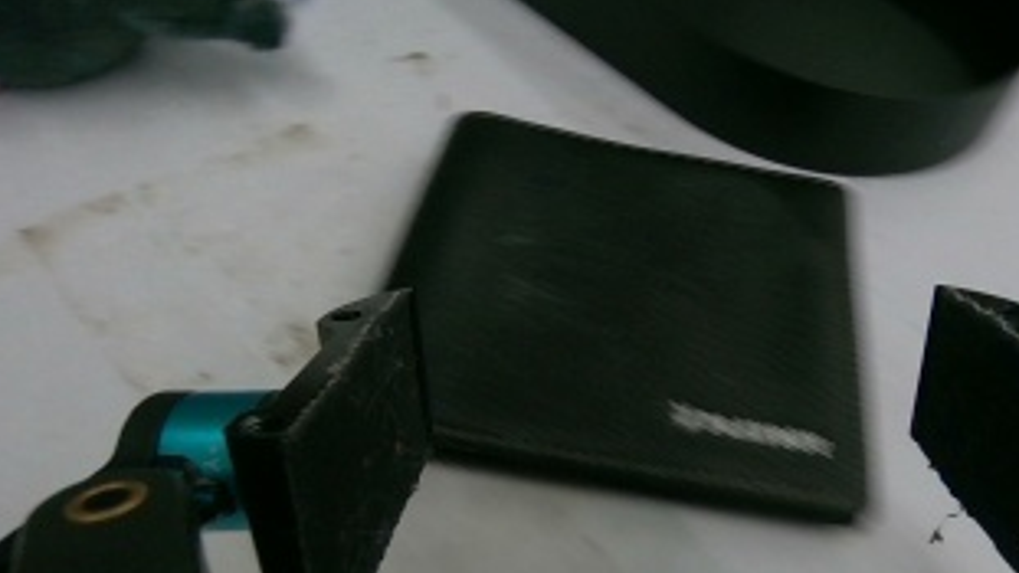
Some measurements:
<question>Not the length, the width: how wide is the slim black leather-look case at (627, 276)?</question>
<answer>10.7 centimetres</answer>
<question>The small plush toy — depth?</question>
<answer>17.7 centimetres</answer>
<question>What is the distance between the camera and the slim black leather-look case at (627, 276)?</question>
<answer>16.9 centimetres</answer>
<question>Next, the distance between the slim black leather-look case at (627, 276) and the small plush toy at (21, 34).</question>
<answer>16.3 centimetres</answer>
